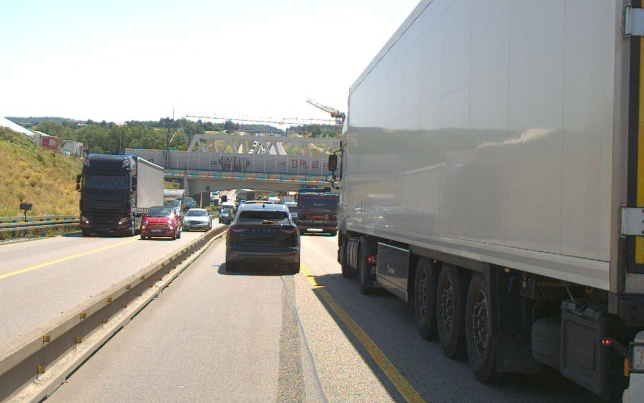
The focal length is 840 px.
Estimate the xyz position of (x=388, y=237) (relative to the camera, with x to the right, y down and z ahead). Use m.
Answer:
(0.98, 0.52, 12.71)

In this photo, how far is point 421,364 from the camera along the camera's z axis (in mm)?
8637

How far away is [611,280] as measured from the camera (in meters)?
4.96

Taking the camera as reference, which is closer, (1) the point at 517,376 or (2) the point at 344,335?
(1) the point at 517,376

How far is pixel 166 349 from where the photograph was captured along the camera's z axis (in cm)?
899

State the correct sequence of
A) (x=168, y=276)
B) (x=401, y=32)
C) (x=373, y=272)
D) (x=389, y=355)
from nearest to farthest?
(x=389, y=355) → (x=401, y=32) → (x=373, y=272) → (x=168, y=276)

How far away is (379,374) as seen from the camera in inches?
314

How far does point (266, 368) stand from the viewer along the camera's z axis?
809 cm

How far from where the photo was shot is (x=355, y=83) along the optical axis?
17.3 metres

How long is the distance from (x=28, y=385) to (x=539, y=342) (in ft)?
13.1

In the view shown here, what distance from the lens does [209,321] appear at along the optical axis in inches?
449

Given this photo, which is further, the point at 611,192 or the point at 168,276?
the point at 168,276

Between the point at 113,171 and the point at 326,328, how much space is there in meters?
32.3

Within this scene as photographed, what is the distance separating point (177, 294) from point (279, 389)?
7.80 meters

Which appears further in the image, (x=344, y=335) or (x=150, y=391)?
(x=344, y=335)

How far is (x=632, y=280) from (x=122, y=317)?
7.15 meters

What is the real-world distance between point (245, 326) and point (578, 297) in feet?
18.3

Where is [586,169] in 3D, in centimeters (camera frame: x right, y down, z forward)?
(162, -19, 530)

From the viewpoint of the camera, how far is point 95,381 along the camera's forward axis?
23.8 feet

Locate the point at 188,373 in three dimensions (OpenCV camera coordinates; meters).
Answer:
(-1.24, 1.53, 7.79)

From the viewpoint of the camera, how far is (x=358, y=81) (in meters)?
16.5

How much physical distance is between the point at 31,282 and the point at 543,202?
41.6 ft

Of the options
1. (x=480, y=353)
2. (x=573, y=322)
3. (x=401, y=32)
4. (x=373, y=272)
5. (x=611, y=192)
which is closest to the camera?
(x=611, y=192)
